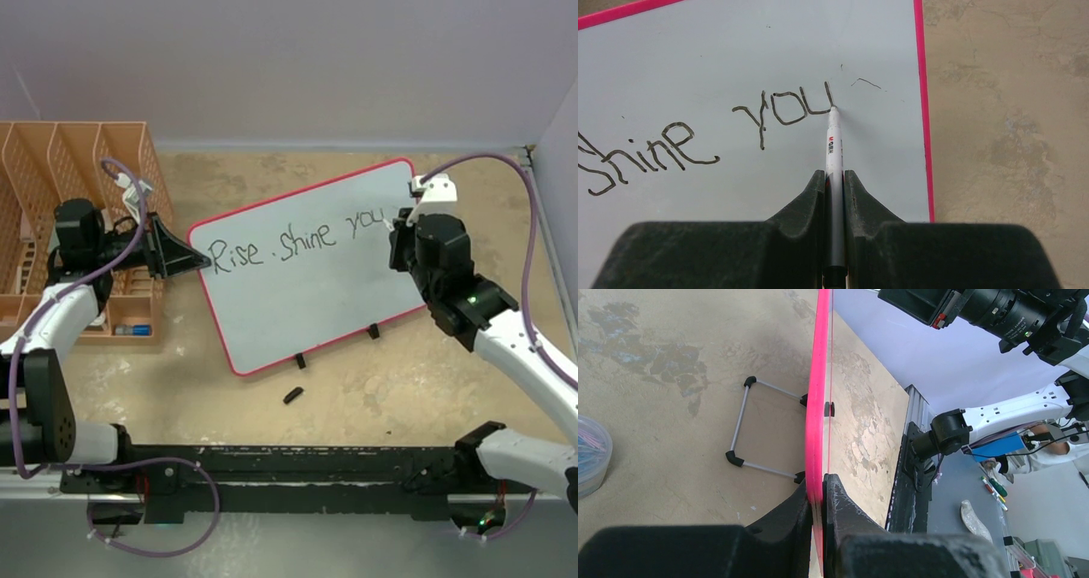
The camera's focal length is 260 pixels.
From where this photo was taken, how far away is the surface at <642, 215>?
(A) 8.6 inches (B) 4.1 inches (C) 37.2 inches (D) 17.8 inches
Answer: A
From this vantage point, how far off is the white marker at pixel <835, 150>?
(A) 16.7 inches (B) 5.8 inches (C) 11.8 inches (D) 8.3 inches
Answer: B
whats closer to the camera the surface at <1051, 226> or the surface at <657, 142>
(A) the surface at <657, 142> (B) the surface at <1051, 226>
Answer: A
